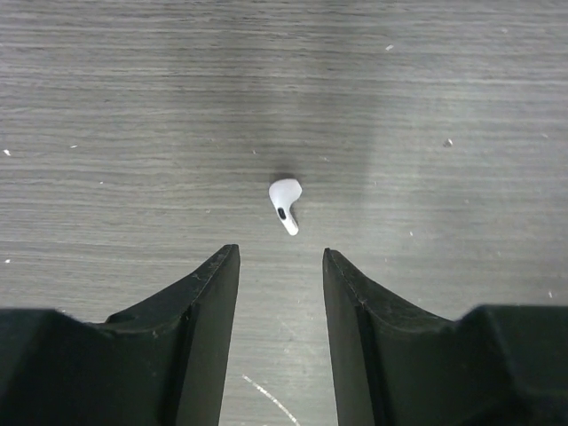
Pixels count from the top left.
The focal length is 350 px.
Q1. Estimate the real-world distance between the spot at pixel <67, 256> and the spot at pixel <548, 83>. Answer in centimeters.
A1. 26.7 centimeters

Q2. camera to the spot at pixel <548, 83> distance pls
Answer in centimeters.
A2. 15.4 centimeters

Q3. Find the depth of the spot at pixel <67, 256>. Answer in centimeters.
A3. 20.7 centimeters

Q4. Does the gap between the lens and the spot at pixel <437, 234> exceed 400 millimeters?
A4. no

